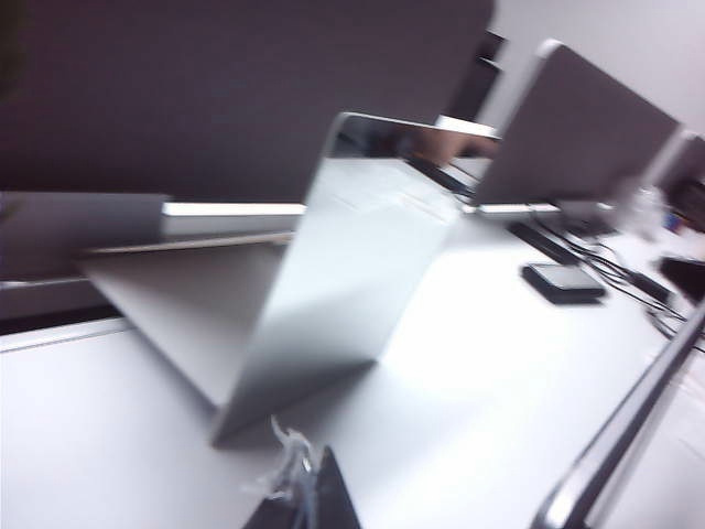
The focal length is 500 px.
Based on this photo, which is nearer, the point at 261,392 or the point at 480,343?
the point at 261,392

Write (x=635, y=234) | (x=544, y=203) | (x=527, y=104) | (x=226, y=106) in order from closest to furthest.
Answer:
(x=226, y=106)
(x=527, y=104)
(x=544, y=203)
(x=635, y=234)

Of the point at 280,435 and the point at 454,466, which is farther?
the point at 454,466

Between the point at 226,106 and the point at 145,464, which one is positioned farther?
the point at 226,106

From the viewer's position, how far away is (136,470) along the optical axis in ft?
0.98

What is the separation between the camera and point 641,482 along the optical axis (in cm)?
48.8

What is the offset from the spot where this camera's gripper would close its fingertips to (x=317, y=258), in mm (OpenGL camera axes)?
(-16, 42, -189)

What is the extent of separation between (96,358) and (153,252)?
5.33 inches

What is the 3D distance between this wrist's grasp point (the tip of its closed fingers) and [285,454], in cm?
27.5

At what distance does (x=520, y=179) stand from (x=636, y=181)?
0.58 m

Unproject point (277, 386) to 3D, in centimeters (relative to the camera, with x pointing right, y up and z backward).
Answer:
(-6.0, -8.5, -35.3)

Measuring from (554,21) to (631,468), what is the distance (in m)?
2.70

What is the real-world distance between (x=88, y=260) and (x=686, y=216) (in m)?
2.21

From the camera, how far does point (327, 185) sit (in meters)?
0.25

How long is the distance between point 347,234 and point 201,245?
241mm

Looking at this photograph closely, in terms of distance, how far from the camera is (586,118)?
3.440 feet

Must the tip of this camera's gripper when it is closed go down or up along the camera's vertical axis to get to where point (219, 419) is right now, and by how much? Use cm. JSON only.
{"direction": "down", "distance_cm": 6.1}

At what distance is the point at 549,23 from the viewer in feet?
8.70

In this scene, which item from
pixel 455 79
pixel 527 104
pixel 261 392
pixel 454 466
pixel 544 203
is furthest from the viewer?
pixel 544 203

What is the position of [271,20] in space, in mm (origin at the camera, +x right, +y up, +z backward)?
(-88, 240, -491)

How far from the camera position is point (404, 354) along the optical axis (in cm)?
51.6

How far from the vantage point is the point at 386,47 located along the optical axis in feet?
2.03

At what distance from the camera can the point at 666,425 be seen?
603mm

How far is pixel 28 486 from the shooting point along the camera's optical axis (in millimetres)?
267

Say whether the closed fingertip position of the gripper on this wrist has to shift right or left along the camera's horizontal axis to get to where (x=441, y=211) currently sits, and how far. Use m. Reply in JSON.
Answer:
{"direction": "right", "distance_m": 0.068}

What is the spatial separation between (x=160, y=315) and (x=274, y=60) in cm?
29.1

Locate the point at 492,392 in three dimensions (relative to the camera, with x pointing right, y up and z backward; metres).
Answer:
(0.136, -0.132, -0.521)
